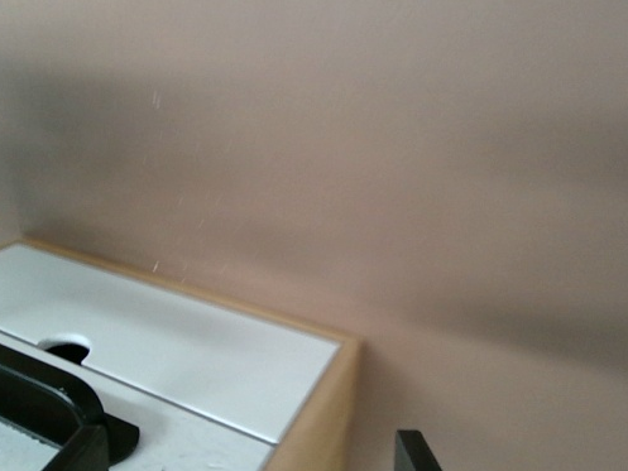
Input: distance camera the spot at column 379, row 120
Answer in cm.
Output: Roughly 28.4 cm.
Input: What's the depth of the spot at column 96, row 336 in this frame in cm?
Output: Roughly 31.8 cm.
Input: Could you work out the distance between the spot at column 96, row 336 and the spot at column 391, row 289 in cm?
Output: Roughly 19.9 cm.
